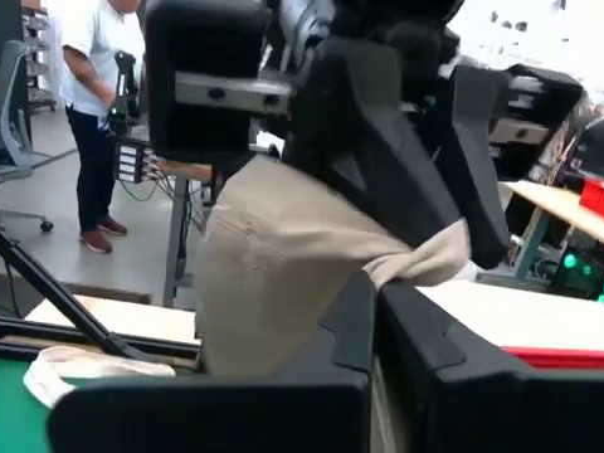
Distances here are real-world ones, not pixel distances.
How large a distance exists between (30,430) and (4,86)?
8.140 feet

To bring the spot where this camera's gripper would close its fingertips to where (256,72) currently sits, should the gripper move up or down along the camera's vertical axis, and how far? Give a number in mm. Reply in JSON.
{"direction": "up", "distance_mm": 77}

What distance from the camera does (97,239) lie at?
261.8 centimetres

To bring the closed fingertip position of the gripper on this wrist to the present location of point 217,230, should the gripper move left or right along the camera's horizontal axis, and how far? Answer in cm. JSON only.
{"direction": "left", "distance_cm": 4.3}

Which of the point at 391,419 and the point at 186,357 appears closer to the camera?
the point at 391,419

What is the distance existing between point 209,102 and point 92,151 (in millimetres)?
2494

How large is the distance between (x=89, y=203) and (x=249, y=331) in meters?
2.681

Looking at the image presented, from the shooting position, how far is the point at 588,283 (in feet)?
8.735

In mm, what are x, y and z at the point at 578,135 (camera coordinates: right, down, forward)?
(2266, -749, 3182)

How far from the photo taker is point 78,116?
88.65 inches

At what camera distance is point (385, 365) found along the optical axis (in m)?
0.081

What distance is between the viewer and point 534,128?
0.183 meters

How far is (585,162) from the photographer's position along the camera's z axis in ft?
10.426

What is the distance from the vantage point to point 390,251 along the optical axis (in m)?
0.118

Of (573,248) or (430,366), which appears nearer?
(430,366)

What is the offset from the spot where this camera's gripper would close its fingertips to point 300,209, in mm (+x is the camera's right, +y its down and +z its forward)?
(-18, -24, 18)

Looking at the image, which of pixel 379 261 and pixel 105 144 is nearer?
pixel 379 261

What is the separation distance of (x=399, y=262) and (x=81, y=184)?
270.3 centimetres

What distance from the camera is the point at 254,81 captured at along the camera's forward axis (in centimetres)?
15.7

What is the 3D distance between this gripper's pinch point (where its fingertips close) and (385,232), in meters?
0.029

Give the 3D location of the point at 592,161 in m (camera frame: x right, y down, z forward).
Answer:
(2.375, -0.531, 3.167)

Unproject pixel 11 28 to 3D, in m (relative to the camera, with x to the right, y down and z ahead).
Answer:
(-1.772, -1.214, 2.588)

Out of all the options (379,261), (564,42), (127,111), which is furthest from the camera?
(564,42)

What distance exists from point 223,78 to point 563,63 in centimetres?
519.9

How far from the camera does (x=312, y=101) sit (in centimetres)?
15.0

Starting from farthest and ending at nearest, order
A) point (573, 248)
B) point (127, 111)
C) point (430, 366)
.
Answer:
point (573, 248) → point (127, 111) → point (430, 366)

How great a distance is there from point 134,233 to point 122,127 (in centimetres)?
108.3
